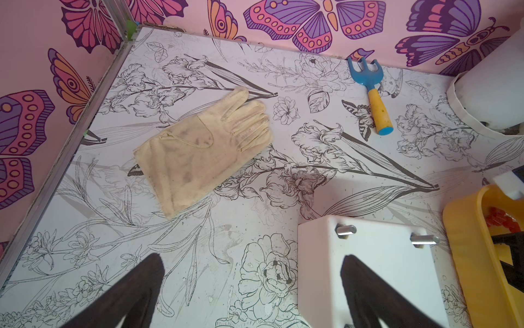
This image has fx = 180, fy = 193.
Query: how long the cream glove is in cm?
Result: 23.7
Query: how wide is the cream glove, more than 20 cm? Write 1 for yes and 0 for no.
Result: 0
